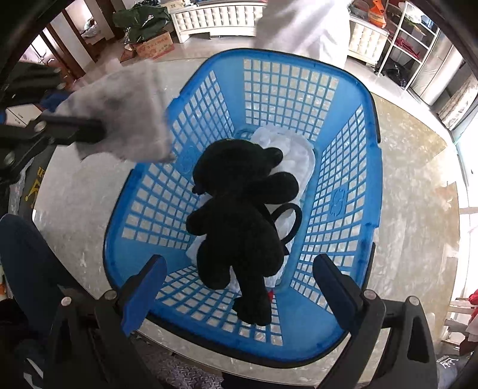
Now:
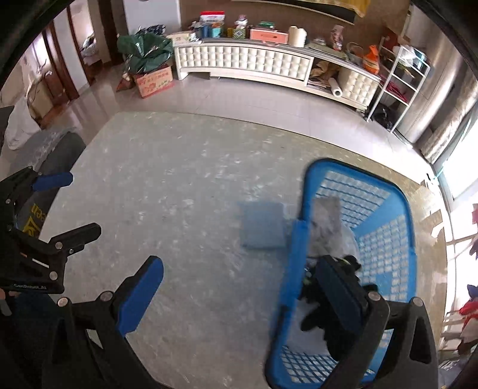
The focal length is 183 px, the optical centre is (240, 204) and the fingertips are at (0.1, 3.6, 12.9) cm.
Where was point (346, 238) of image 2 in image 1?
[298, 148]
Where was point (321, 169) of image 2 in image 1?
[233, 58]
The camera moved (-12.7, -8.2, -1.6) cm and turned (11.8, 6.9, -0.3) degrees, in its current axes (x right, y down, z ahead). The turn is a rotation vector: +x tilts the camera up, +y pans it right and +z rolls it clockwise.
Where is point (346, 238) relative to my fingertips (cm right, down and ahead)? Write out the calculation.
In image 1: (298, 148)
Lens distortion: too large to triangulate
Depth ≈ 24.1 cm
Right of the camera ≈ 16.0 cm
Down from the camera ≈ 5.2 cm
From the fingertips = (right, down, depth) - fingertips = (16.0, 5.2, 24.1) - (0.1, 3.6, 12.9) = (15.9, 1.6, 11.2) cm
Is that point where the fingertips would close? no
